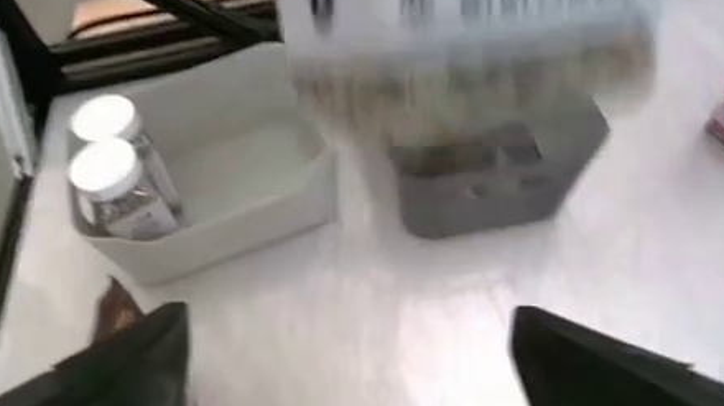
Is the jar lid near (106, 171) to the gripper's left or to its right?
left

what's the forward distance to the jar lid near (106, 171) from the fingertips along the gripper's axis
about 238 mm

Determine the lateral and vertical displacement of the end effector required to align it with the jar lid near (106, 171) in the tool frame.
left: 139 mm; down: 27 mm

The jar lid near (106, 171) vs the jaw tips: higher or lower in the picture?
higher

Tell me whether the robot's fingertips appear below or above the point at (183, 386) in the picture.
above

